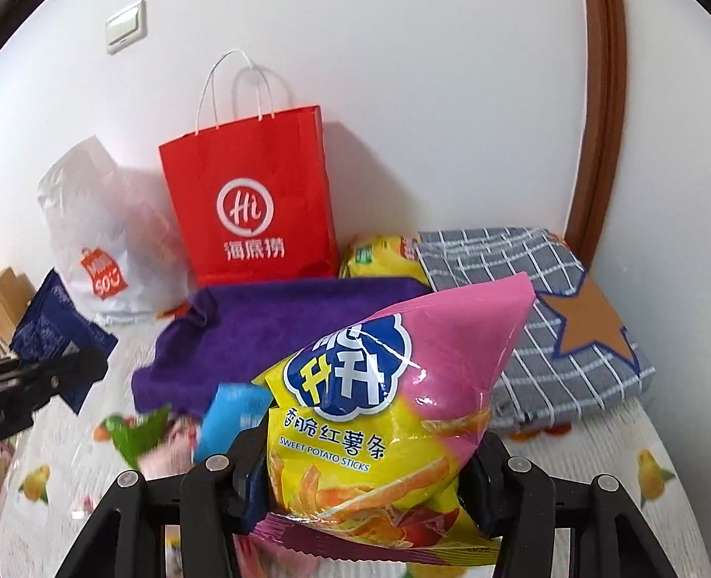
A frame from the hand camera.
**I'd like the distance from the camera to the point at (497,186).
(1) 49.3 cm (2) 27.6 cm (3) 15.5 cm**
1

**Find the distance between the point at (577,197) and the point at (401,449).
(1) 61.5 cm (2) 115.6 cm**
1

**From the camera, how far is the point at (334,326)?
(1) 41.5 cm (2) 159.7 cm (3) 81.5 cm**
1

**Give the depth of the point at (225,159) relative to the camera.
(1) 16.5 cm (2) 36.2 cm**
2

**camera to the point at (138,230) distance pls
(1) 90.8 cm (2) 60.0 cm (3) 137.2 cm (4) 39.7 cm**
4

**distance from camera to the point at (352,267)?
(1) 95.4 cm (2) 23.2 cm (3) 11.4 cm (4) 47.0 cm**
4

